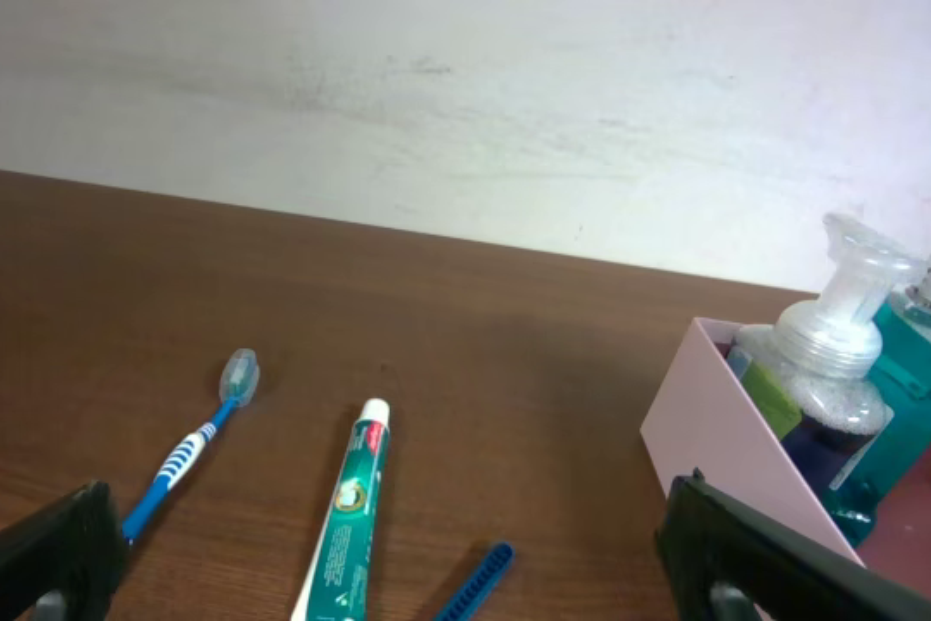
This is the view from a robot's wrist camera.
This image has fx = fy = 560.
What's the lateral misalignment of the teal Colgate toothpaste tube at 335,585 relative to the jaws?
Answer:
Left by 2.6 centimetres
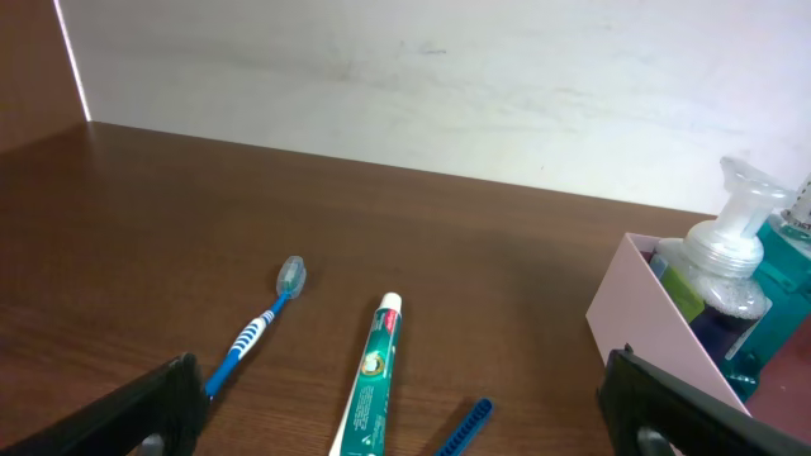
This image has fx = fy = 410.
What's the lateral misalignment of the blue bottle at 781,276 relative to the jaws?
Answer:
Right by 23.6 centimetres
